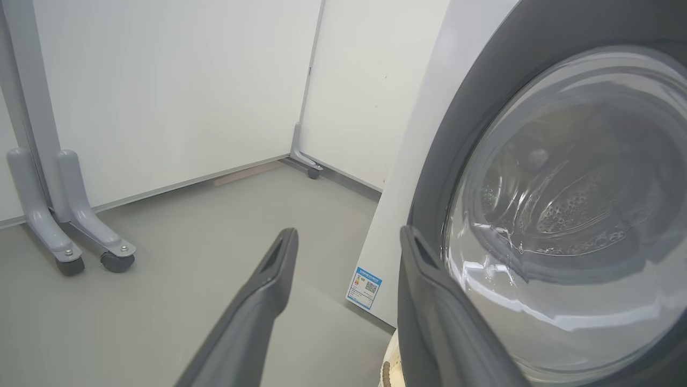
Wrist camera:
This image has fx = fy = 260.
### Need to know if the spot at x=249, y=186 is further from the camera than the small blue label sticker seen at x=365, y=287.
yes

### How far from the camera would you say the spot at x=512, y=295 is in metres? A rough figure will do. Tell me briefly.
Depth: 0.47 m.

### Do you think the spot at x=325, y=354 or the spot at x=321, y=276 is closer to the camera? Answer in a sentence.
The spot at x=325, y=354 is nearer the lens.

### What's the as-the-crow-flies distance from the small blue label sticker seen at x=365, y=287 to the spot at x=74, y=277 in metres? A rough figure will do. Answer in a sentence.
That's roughly 0.64 m.

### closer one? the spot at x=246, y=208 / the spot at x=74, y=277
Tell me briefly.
Closer: the spot at x=74, y=277

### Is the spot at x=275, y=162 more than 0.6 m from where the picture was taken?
yes

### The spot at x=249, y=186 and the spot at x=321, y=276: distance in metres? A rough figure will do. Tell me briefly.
approx 0.52 m

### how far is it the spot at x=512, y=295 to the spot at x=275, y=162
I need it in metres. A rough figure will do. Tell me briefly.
Just about 1.10 m.

